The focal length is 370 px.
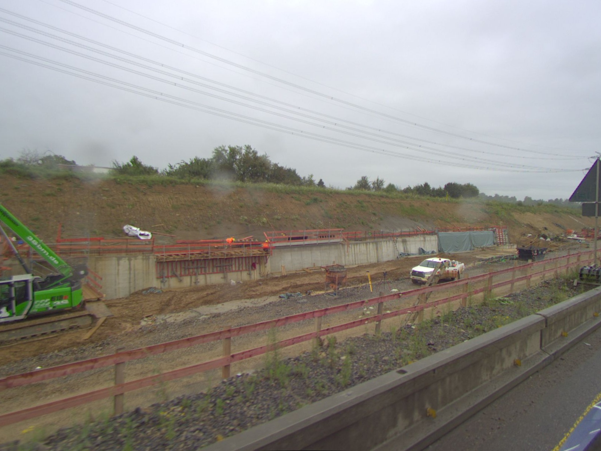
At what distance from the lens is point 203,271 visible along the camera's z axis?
104ft

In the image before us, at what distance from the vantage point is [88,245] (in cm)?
2605

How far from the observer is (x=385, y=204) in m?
57.5

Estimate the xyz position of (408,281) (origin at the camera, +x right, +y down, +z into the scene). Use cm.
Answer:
(843, 419, 2899)

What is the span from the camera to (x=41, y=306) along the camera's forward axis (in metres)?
17.4

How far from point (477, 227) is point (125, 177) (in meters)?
57.4

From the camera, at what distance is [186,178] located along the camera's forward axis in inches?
1677

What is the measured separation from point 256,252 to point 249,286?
693cm

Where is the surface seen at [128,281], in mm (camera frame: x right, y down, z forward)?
(-12836, 4038, 28112)

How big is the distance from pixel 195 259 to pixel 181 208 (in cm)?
767

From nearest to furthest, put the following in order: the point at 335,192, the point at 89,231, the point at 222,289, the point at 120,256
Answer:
the point at 222,289 < the point at 120,256 < the point at 89,231 < the point at 335,192

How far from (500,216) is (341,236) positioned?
53051 mm

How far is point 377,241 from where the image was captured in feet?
149

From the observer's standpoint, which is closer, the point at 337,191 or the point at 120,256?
the point at 120,256

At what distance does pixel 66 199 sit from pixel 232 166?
3016cm

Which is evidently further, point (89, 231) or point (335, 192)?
point (335, 192)

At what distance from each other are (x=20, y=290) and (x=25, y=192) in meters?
18.2

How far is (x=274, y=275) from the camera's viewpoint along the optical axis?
34.4 meters

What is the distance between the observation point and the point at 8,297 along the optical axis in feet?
56.9

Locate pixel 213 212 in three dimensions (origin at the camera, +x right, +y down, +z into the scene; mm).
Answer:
(-8913, -1311, 38433)

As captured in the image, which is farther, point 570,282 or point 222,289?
point 222,289

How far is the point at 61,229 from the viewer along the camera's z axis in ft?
94.0

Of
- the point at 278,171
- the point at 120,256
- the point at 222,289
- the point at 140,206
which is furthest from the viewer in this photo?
the point at 278,171
